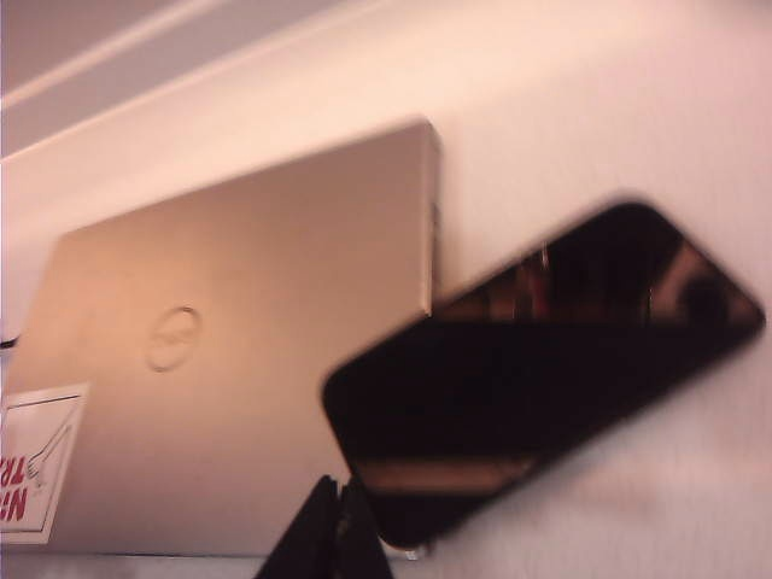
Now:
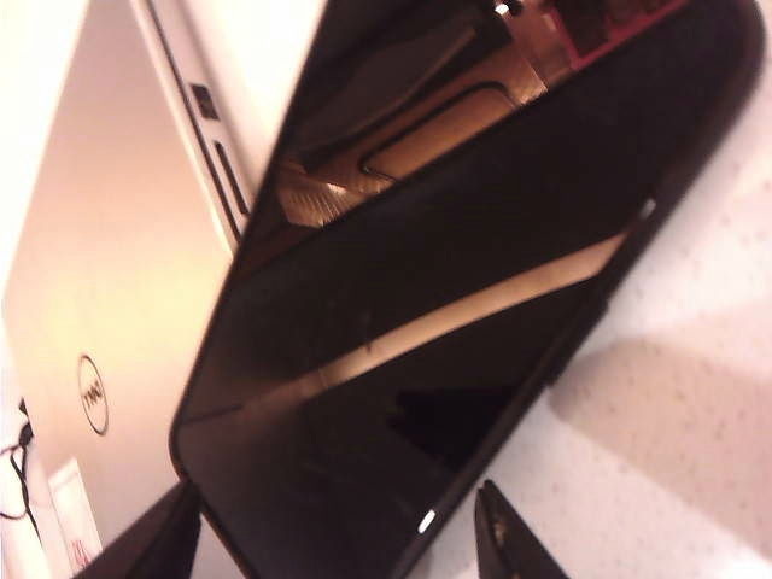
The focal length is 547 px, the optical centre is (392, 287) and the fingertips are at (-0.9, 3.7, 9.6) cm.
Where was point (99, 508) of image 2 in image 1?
[94, 432]
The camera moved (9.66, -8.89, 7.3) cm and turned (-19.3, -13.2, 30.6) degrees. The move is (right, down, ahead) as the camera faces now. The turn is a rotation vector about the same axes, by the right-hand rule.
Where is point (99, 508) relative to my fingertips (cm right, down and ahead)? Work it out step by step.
Same point in image 1: (94, 432)
Lens distortion: small
Without the rotation = (94, 432) rotated by (19.3, 13.2, -30.6) degrees = (303, 331)
Disparity in x = 303 - 99 = 204 px
Pixels from centre = 303 - 392 = -89 px
Depth = (focal length * move right - pixels from centre * move ahead) / disparity = (547 * 9.66 - (-89) * 7.3) / 204 = (5284.02 - (-649.7)) / 204 = 5933.72 / 204 = 29.1 cm
Right of the camera = (x - centre x) * depth / focal length = (99 - 392) * 29.1 / 547 = -15.6 cm
Down from the camera = (y - centre y) * depth / focal length = (508 - 287) * 29.1 / 547 = 11.8 cm
From the fingertips = (right, down, depth) - fingertips = (-15.6, 11.8, 29.1) - (-0.9, 3.7, 9.6) = (-14.7, 8.1, 19.5) cm
Between the fingers? no
